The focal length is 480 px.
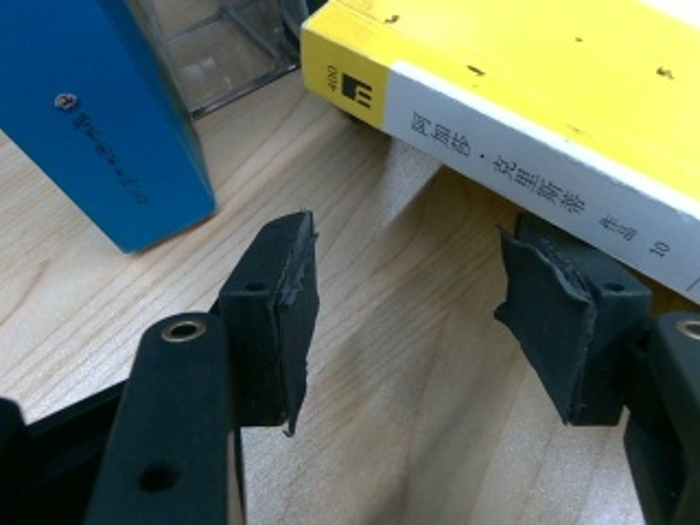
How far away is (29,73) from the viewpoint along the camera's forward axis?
8.8 centimetres

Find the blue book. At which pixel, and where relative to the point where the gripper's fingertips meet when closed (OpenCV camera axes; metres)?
(60,108), offset (-0.074, -0.036, -0.016)

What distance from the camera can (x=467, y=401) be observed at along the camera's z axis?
4.27 inches

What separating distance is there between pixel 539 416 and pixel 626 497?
0.075ft

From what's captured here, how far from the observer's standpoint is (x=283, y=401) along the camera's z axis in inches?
3.03

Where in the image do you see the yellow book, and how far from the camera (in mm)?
(620, 132), 70 mm

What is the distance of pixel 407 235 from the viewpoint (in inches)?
5.24

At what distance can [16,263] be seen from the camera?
5.49 inches

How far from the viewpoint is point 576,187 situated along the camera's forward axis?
7.1cm

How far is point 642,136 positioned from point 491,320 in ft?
0.196

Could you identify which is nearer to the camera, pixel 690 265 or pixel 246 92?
pixel 690 265

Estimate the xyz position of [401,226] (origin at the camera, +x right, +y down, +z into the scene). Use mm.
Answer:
(15, -10, 135)

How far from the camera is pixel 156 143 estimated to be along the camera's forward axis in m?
0.112

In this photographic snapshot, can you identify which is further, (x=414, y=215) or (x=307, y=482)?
(x=414, y=215)

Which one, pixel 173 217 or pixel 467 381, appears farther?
pixel 173 217

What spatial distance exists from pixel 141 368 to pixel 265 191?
8.9 centimetres

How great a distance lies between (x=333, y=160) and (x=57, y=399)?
9.7 cm

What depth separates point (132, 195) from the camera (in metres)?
0.119

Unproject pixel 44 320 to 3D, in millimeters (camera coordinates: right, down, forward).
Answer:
(-80, 15, 129)
